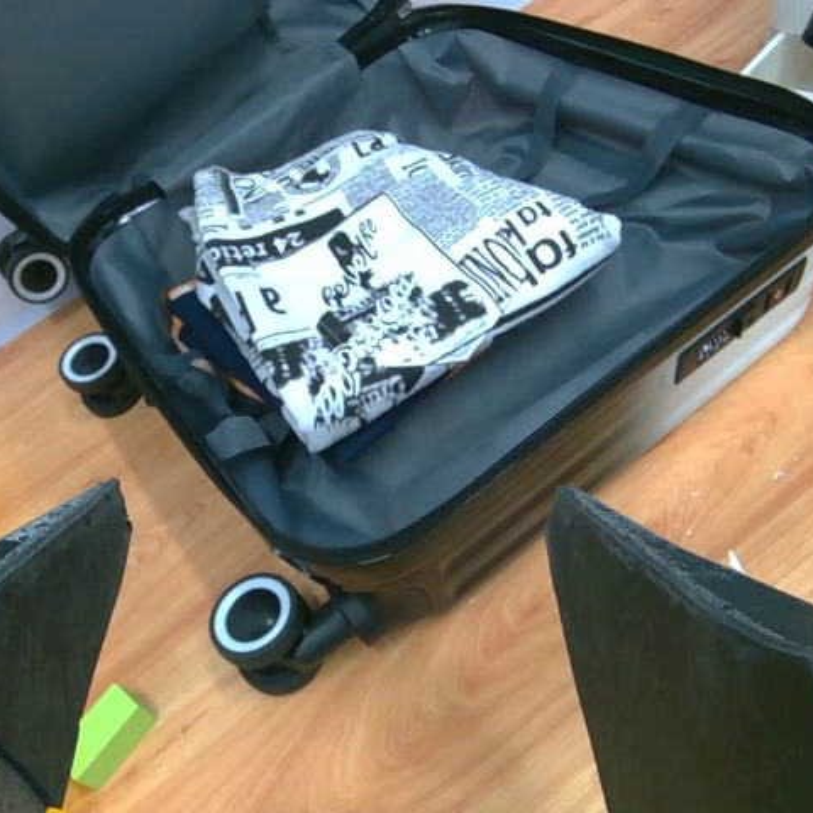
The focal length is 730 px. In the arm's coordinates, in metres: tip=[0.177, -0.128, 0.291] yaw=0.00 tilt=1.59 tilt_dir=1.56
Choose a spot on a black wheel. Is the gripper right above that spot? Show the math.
Black wheel: pixel (258, 613)
Where the gripper would land: (508, 805)
Offset right in the picture ≈ -0.121 m
Offset up in the picture ≈ 0.097 m
Picture right, in the arm's axes = (cos(yaw), sin(yaw)) = (cos(0.00), sin(0.00)) = (1.000, 0.000)
Picture up, in the arm's axes = (-sin(yaw), cos(yaw)) = (0.000, 1.000)
Move = offset right * picture right + offset up * picture up = -0.121 * (1.000, 0.000) + 0.097 * (0.000, 1.000) = (-0.121, 0.097) m
Goal = tip + move = (0.177, -0.128) + (-0.121, 0.097) = (0.056, -0.031) m
Distance to move = sqrt((-0.121)^2 + 0.097^2) = 0.155 m
Lined up (within 0.02 m)? 0.155 >= 0.02, so no
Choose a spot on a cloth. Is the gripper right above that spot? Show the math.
Cloth: pixel (381, 253)
Where the gripper would land: (508, 805)
Offset right in the picture ≈ -0.026 m
Offset up in the picture ≈ 0.310 m
Picture right, in the arm's axes = (cos(yaw), sin(yaw)) = (cos(0.00), sin(0.00)) = (1.000, 0.000)
Picture up, in the arm's axes = (-sin(yaw), cos(yaw)) = (0.000, 1.000)
Move = offset right * picture right + offset up * picture up = -0.026 * (1.000, 0.000) + 0.310 * (0.000, 1.000) = (-0.026, 0.310) m
Goal = tip + move = (0.177, -0.128) + (-0.026, 0.310) = (0.151, 0.182) m
Distance to move = sqrt((-0.026)^2 + 0.310^2) = 0.311 m
Lined up (within 0.02 m)? 0.311 >= 0.02, so no
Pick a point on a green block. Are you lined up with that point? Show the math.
Green block: pixel (117, 720)
Where the gripper would land: (508, 805)
Offset right in the picture ≈ -0.210 m
Offset up in the picture ≈ 0.050 m
Picture right, in the arm's axes = (cos(yaw), sin(yaw)) = (cos(0.00), sin(0.00)) = (1.000, 0.000)
Picture up, in the arm's axes = (-sin(yaw), cos(yaw)) = (0.000, 1.000)
Move = offset right * picture right + offset up * picture up = -0.210 * (1.000, 0.000) + 0.050 * (0.000, 1.000) = (-0.210, 0.050) m
Goal = tip + move = (0.177, -0.128) + (-0.210, 0.050) = (-0.033, -0.078) m
Distance to move = sqrt((-0.210)^2 + 0.050^2) = 0.216 m
Lined up (within 0.02 m)? 0.216 >= 0.02, so no
